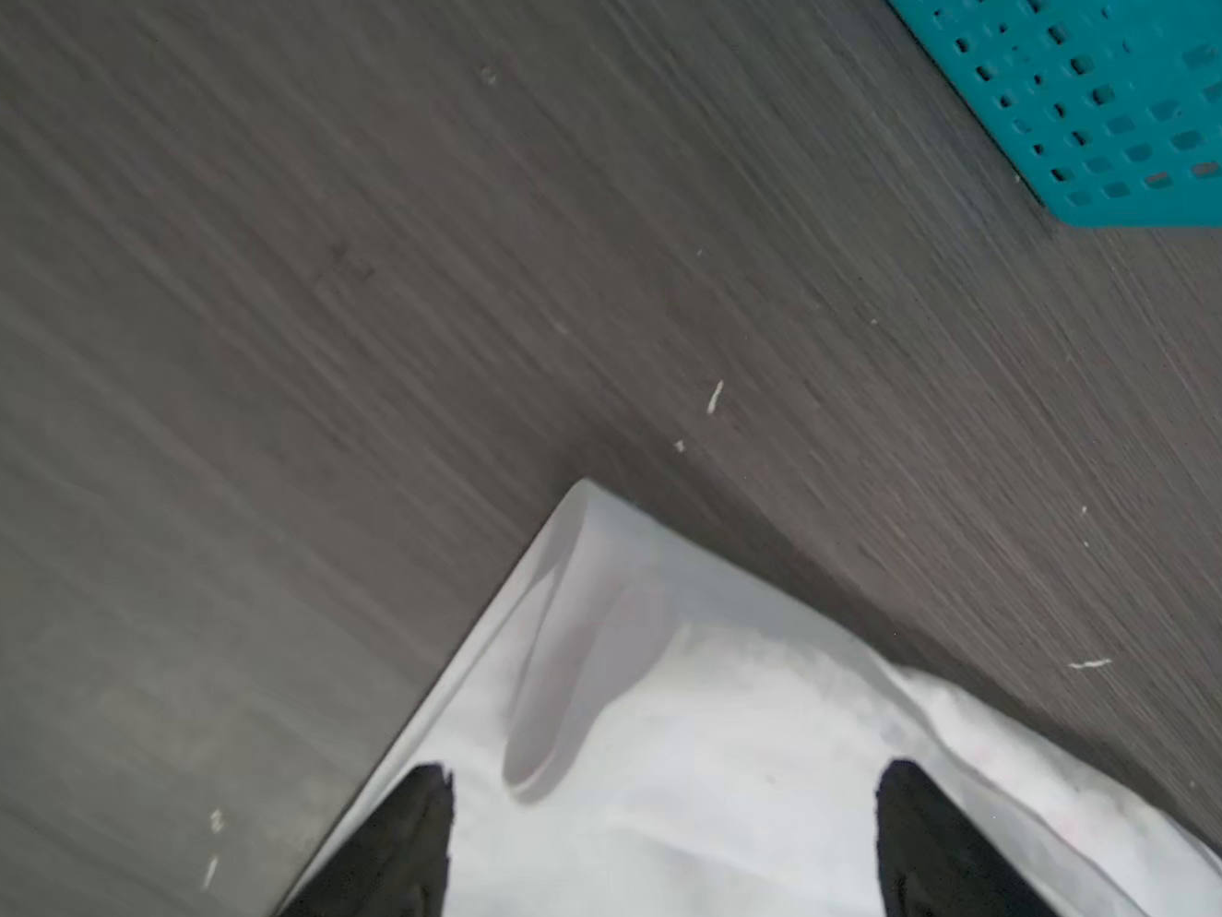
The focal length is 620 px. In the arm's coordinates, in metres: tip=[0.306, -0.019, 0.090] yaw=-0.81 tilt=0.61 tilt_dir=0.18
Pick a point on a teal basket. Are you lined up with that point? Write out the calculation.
Teal basket: pixel (1198, 70)
Going straight down, the gripper lands at: (540, 663)
Error right in the picture ~ 0.151 m
Error up in the picture ~ 0.142 m
Picture right, in the arm's axes = (cos(yaw), sin(yaw)) = (cos(-0.81), sin(-0.81)) = (0.689, -0.724)
Picture up, in the arm's axes = (-sin(yaw), cos(yaw)) = (0.724, 0.689)
Move = error right * picture right + error up * picture up = 0.151 * (0.689, -0.724) + 0.142 * (0.724, 0.689) = (0.207, -0.011) m
Target = tip + move = (0.306, -0.019) + (0.207, -0.011) = (0.513, -0.030) m
Length of the move = sqrt(0.207**2 + (-0.011)**2) = 0.207 m
Lined up (within 0.02 m)? 0.207 >= 0.02, so no
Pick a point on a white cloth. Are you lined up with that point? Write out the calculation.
White cloth: pixel (632, 900)
Going straight down, the gripper lands at: (540, 663)
Error right in the picture ~ 0.026 m
Error up in the picture ~ -0.067 m
Picture right, in the arm's axes = (cos(yaw), sin(yaw)) = (cos(-0.81), sin(-0.81)) = (0.689, -0.724)
Picture up, in the arm's axes = (-sin(yaw), cos(yaw)) = (0.724, 0.689)
Move = error right * picture right + error up * picture up = 0.026 * (0.689, -0.724) + (-0.067) * (0.724, 0.689) = (-0.031, -0.065) m
Target = tip + move = (0.306, -0.019) + (-0.031, -0.065) = (0.275, -0.084) m
Length of the move = sqrt((-0.031)**2 + (-0.065)**2) = 0.072 m
Lined up (within 0.02 m)? 0.072 >= 0.02, so no
